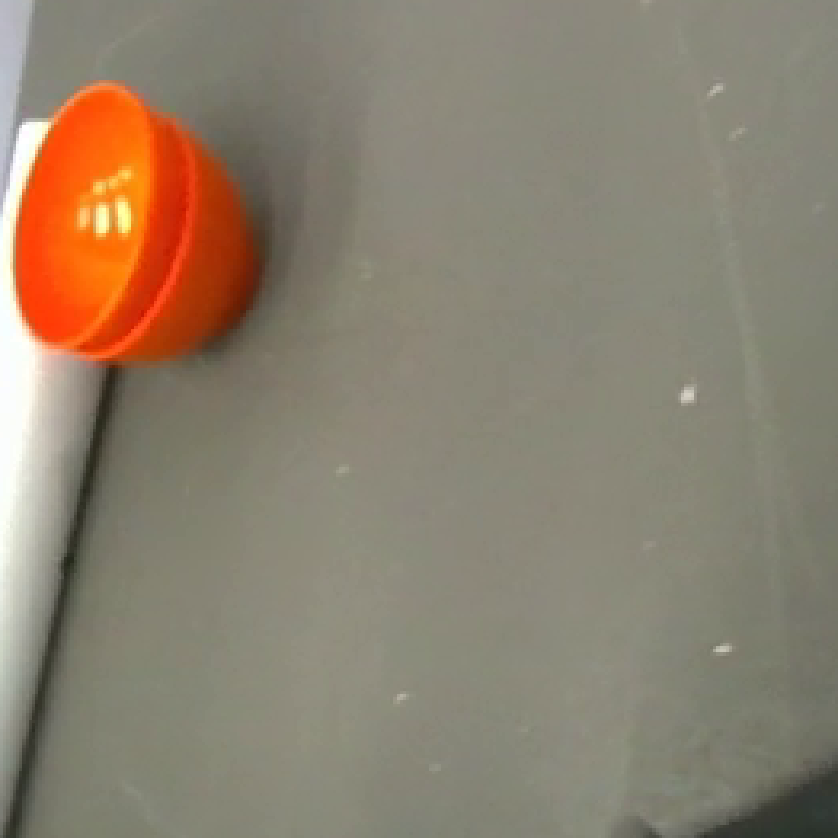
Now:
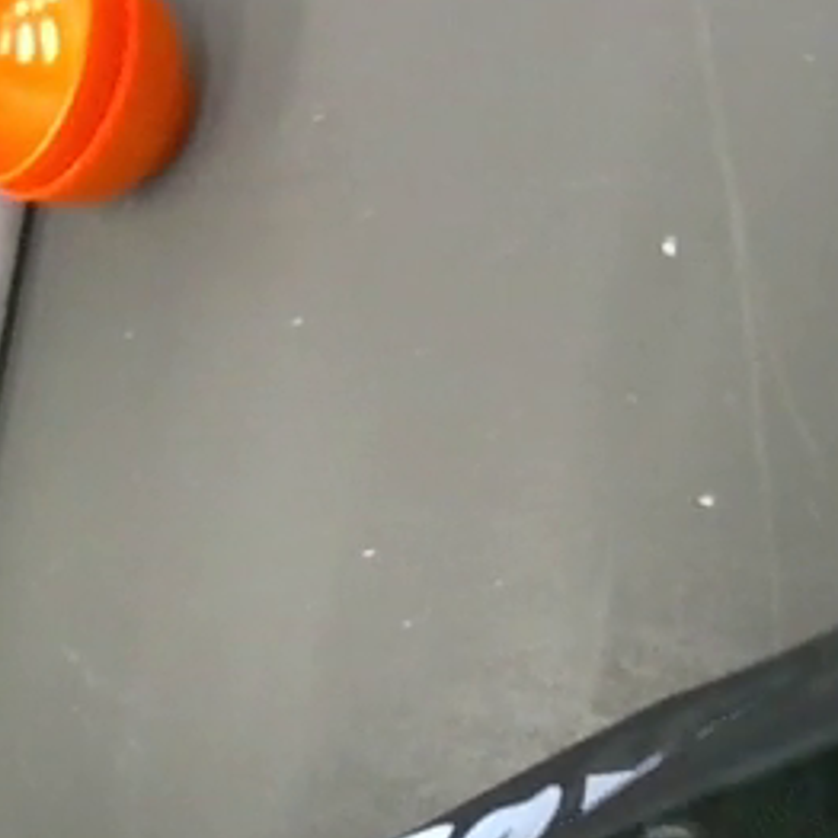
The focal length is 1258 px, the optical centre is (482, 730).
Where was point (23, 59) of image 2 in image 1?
[100, 232]
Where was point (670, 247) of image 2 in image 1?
[689, 396]
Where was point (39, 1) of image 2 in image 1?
[114, 181]
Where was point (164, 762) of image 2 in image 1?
out of view
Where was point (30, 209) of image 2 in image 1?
[111, 369]
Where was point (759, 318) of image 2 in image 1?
[775, 464]
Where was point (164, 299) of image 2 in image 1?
[225, 449]
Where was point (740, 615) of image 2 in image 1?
[756, 767]
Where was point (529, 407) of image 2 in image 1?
[553, 554]
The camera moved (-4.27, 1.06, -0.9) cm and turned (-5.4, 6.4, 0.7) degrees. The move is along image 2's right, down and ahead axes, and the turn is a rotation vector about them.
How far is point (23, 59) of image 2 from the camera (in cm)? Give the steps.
Match in image 1: (100, 232)
Lens distortion: too large to triangulate
Depth ~ 53.1 cm
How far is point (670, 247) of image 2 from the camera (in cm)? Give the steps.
Match in image 1: (689, 396)
Lens distortion: small
Without the rotation = (689, 396) rotated by (5.4, -6.4, -0.7) degrees = (546, 269)
Parallax in x = 546 - 670 = -124 px
Pixels from centre = 546 - 482 = 64 px
Depth = (focal length * move right - pixels from centre * move ahead) / parallax = (1258 * (-4.27) - 64 * (-0.9)) / (-124) = (-5371.66 - (-57.6)) / (-124) = -5314.06 / (-124) = 42.9 cm
